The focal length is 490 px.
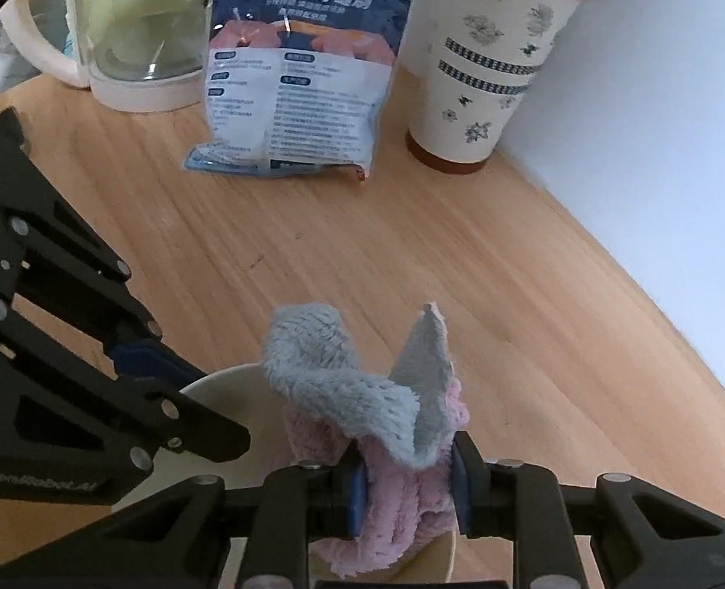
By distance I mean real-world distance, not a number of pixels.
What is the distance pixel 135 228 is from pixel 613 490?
28.9 cm

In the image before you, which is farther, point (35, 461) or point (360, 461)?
point (360, 461)

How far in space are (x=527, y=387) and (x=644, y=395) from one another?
8.6 cm

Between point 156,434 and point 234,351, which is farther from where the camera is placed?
point 234,351

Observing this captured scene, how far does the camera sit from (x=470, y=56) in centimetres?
26.2

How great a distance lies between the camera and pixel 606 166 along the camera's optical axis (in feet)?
0.988

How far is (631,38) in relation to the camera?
9.38 inches

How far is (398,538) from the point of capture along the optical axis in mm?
118

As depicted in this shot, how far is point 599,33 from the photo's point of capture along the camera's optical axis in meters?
0.255

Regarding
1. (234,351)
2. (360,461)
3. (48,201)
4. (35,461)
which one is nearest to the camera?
(35,461)

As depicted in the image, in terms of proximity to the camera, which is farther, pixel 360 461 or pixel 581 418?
pixel 581 418

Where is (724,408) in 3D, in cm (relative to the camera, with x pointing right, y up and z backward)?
(25.7, -7.7, -26.8)

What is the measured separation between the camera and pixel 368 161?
1.029 feet

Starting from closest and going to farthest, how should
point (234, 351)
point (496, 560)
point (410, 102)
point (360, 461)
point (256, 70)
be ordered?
point (360, 461) < point (496, 560) < point (234, 351) < point (256, 70) < point (410, 102)

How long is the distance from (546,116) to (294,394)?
300 mm

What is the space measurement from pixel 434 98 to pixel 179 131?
0.186 m

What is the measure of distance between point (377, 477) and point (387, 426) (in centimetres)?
1.5

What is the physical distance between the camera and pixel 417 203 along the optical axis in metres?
0.323

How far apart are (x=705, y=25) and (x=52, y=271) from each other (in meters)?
0.328

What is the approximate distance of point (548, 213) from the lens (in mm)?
340

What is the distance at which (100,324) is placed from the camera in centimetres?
14.9

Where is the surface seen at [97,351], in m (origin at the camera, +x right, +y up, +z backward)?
(-0.144, -0.027, -0.232)

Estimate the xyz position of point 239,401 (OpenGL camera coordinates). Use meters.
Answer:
(-0.046, -0.039, -0.173)
